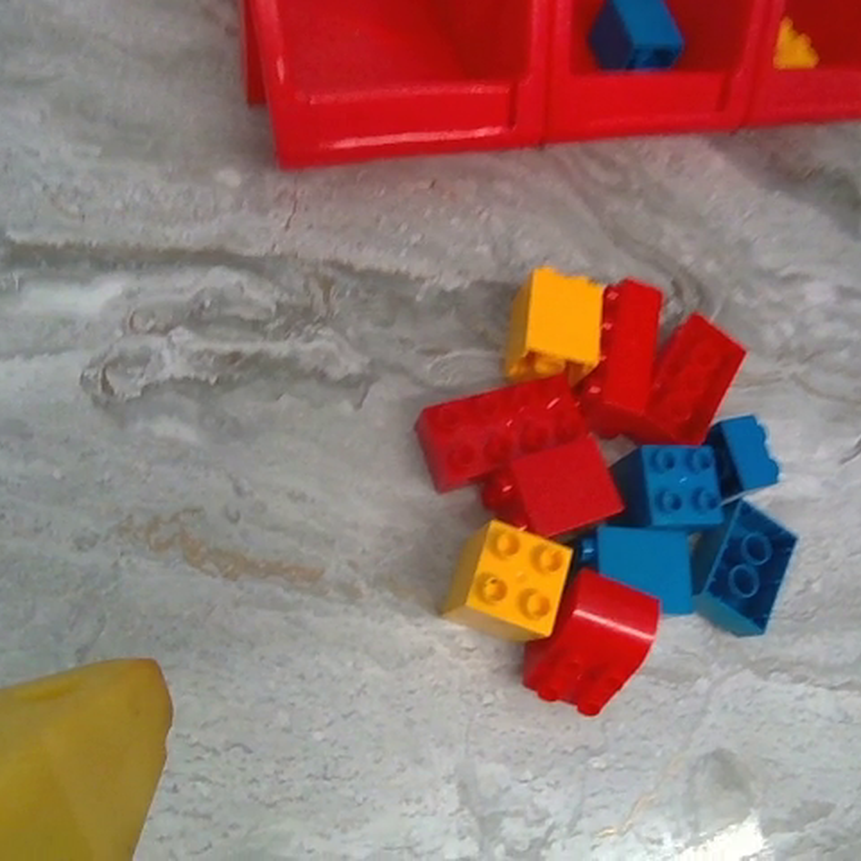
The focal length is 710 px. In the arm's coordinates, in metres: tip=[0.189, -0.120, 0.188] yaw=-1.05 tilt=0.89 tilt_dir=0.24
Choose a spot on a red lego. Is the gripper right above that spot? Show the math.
Red lego: at (603, 635)
Where the gripper would land: (358, 713)
Error right in the picture ≈ 0.077 m
Error up in the picture ≈ 0.025 m
Picture right, in the arm's axes = (cos(yaw), sin(yaw)) = (cos(-1.05), sin(-1.05)) = (0.498, -0.867)
Picture up, in the arm's axes = (-sin(yaw), cos(yaw)) = (0.867, 0.498)
Move = error right × picture right + error up × picture up = 0.077 × (0.498, -0.867) + 0.025 × (0.867, 0.498) = (0.060, -0.054) m
New position = tip + move = (0.189, -0.120) + (0.060, -0.054) = (0.249, -0.174) m
Distance to move = √(0.060² + (-0.054)²) = 0.081 m
Lined up (within 0.02 m)? 0.081 ≥ 0.02, so no
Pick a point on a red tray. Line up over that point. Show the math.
Red tray: at (361, 49)
Where the gripper would land: (358, 713)
Error right in the picture ≈ -0.025 m
Error up in the picture ≈ 0.302 m
Picture right, in the arm's axes = (cos(yaw), sin(yaw)) = (cos(-1.05), sin(-1.05)) = (0.498, -0.867)
Picture up, in the arm's axes = (-sin(yaw), cos(yaw)) = (0.867, 0.498)
Move = error right × picture right + error up × picture up = -0.025 × (0.498, -0.867) + 0.302 × (0.867, 0.498) = (0.249, 0.172) m
New position = tip + move = (0.189, -0.120) + (0.249, 0.172) = (0.438, 0.052) m
Distance to move = √(0.249² + 0.172²) = 0.303 m
Lined up already (within 0.02 m)? 0.303 ≥ 0.02, so no
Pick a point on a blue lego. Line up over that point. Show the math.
Blue lego: at (739, 564)
Where the gripper would land: (358, 713)
Error right in the picture ≈ 0.146 m
Error up in the picture ≈ 0.058 m
Picture right, in the arm's axes = (cos(yaw), sin(yaw)) = (cos(-1.05), sin(-1.05)) = (0.498, -0.867)
Picture up, in the arm's axes = (-sin(yaw), cos(yaw)) = (0.867, 0.498)
Move = error right × picture right + error up × picture up = 0.146 × (0.498, -0.867) + 0.058 × (0.867, 0.498) = (0.123, -0.098) m
New position = tip + move = (0.189, -0.120) + (0.123, -0.098) = (0.312, -0.218) m
Distance to move = √(0.123² + (-0.098)²) = 0.157 m
Lined up already (within 0.02 m)? 0.157 ≥ 0.02, so no
